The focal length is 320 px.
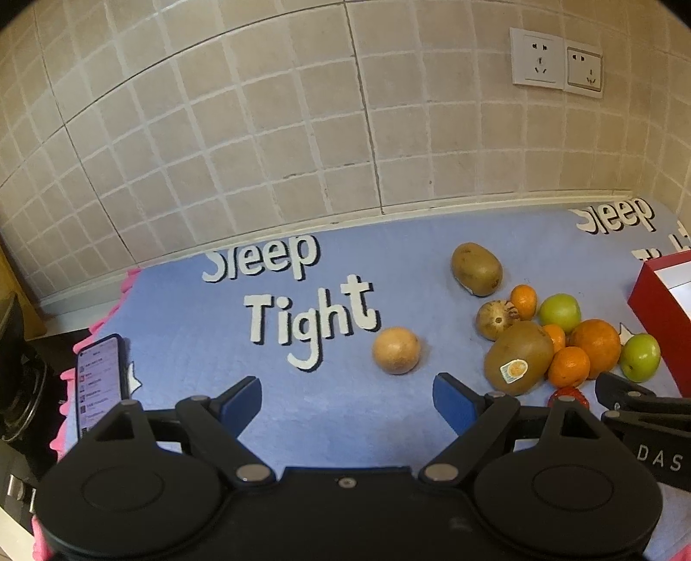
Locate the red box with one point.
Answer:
[657,302]

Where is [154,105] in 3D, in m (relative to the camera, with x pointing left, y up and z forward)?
(0.262, 0.269, 0.317)

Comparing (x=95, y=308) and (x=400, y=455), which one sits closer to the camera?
(x=400, y=455)

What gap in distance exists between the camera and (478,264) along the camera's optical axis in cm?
33.7

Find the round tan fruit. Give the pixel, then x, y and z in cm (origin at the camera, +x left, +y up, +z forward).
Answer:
(396, 350), at (-4.4, -4.1, 28.9)

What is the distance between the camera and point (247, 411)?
118 millimetres

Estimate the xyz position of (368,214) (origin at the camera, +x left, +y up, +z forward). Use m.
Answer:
(-0.030, 0.134, 0.470)

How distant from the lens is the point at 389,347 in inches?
11.47

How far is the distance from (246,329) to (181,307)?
109 millimetres

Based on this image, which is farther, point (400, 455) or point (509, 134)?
point (509, 134)

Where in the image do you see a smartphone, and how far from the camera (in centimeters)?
(100, 380), 27.8 centimeters

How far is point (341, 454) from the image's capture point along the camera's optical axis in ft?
0.847

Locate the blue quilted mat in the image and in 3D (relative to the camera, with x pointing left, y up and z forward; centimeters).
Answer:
[182,345], at (19.5, -4.9, 34.2)

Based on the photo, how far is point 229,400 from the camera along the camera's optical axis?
105 mm

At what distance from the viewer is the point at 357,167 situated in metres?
0.416

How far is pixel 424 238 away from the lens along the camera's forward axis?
0.431 metres

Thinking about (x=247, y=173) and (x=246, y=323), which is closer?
(x=246, y=323)

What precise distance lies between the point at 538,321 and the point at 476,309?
75 mm

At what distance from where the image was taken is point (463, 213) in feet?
1.485

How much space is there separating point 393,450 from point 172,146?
462 millimetres

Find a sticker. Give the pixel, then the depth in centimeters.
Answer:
(514, 371), 24.1 centimeters

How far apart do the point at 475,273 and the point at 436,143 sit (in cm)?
19.4
